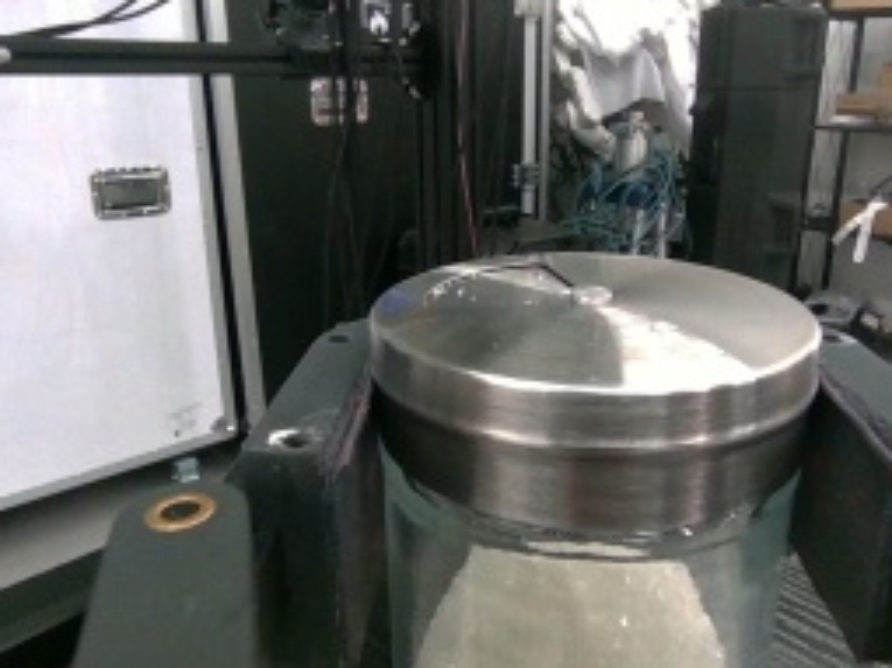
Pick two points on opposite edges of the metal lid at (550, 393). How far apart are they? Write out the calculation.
Actual size ≈ 4.5 cm
Edges: (383, 393), (813, 393)
Size in pixels = 813 - 383 = 430 px
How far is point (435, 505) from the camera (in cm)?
7.9
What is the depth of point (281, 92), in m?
1.754
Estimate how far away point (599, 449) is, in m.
0.071
